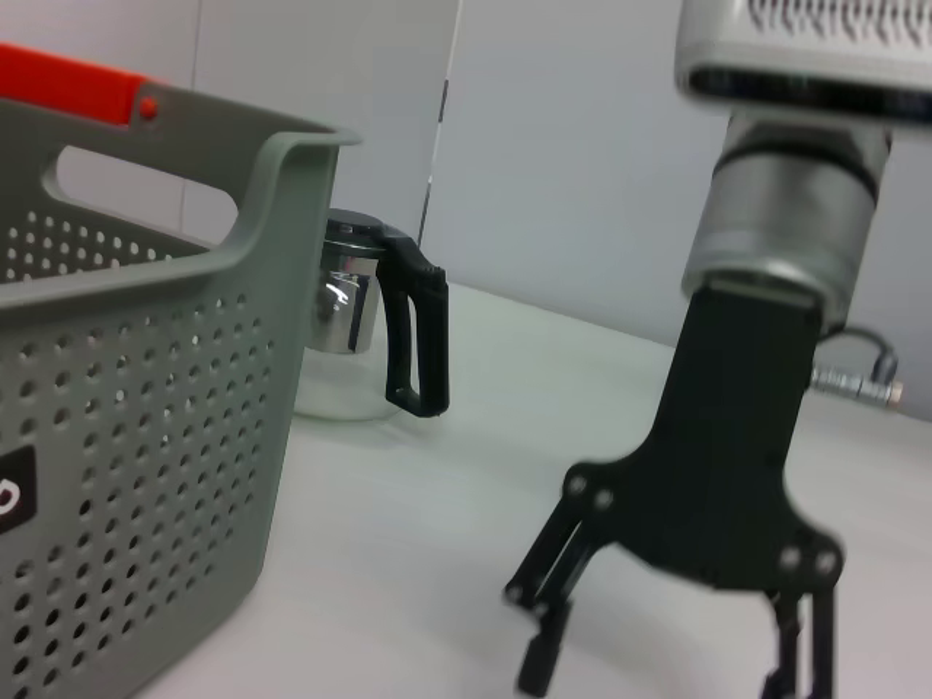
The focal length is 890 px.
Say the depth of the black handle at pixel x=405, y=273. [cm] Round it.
Roughly 52 centimeters.
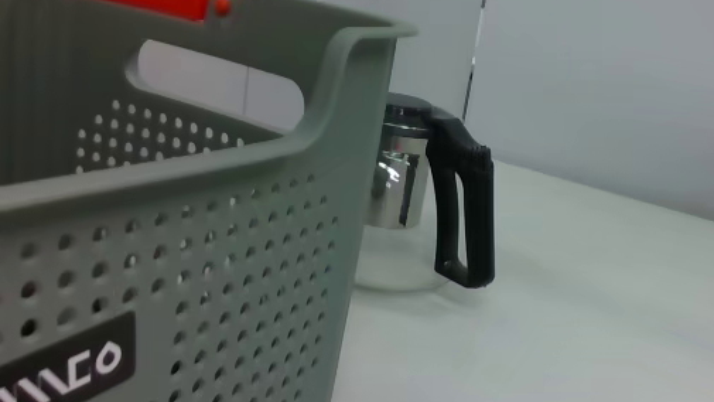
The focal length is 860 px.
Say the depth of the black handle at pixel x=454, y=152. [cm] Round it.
Roughly 53 centimeters.
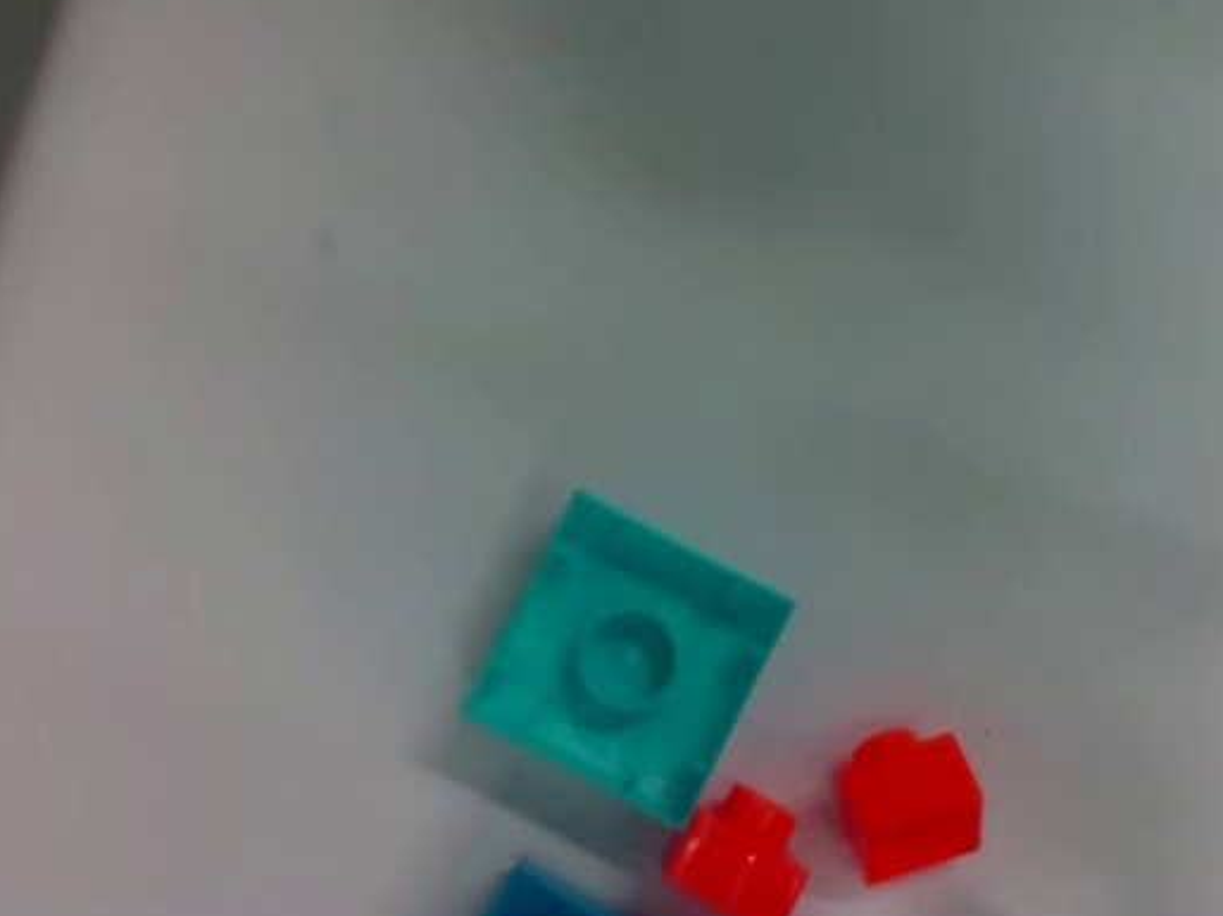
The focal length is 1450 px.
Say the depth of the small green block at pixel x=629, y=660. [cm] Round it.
Roughly 19 centimeters.
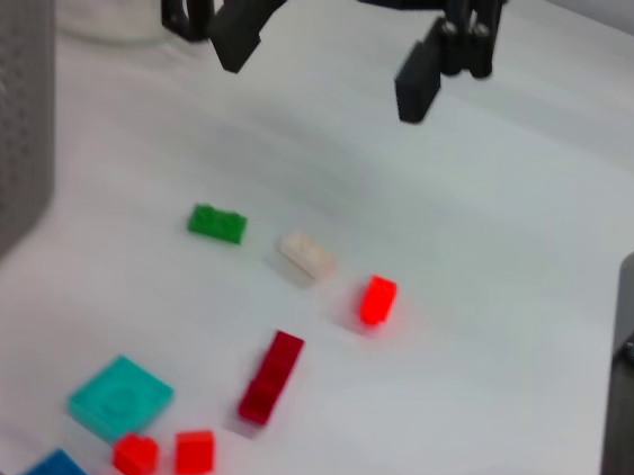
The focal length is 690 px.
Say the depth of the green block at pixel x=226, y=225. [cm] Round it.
Roughly 40 centimeters.
